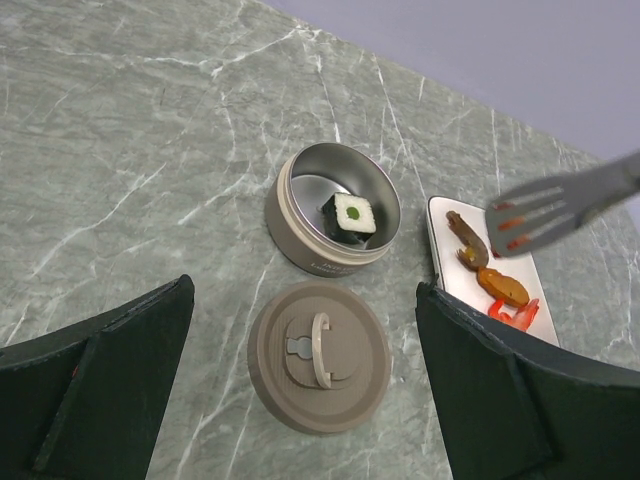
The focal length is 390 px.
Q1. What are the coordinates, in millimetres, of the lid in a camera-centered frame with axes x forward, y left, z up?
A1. 275, 0, -75

